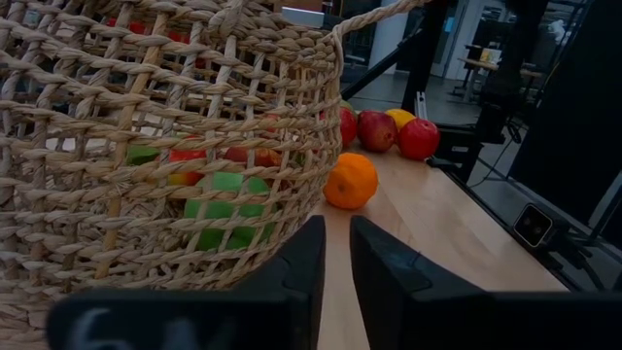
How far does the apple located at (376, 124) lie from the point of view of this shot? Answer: From the lens, the apple located at (376, 124) is about 0.629 meters away.
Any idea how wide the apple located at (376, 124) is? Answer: The true width of the apple located at (376, 124) is 0.078 meters.
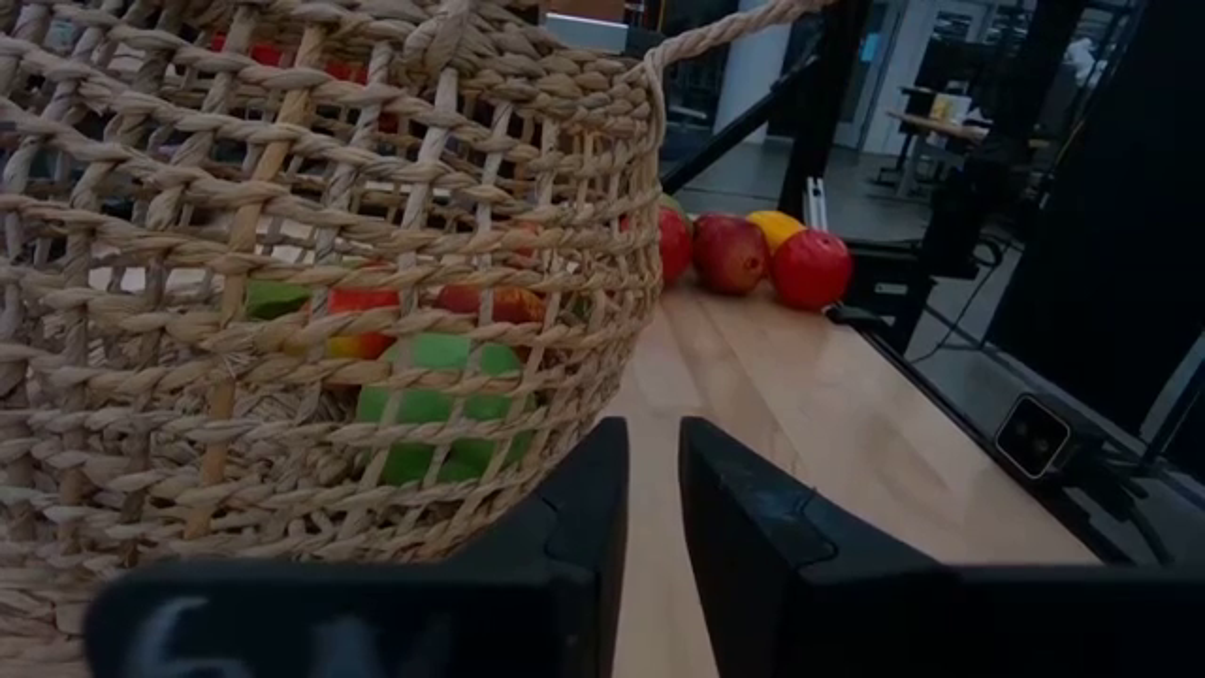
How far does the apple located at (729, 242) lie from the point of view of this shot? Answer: From the lens, the apple located at (729, 242) is about 0.630 meters away.
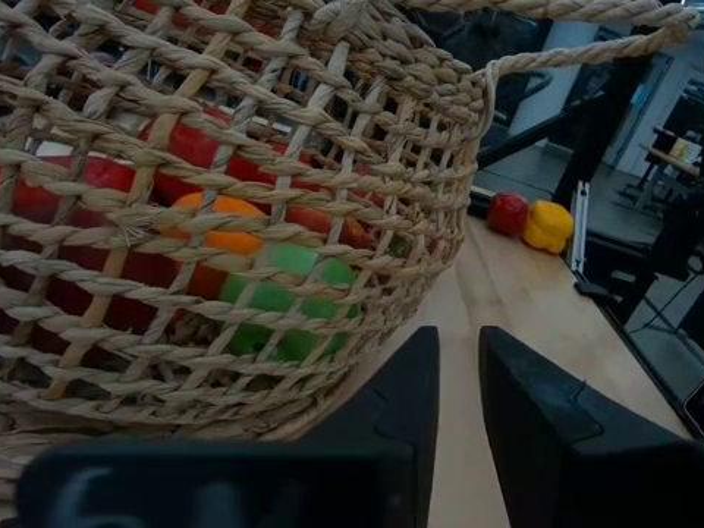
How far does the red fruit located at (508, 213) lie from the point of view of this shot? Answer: From the lens, the red fruit located at (508, 213) is about 0.698 meters away.
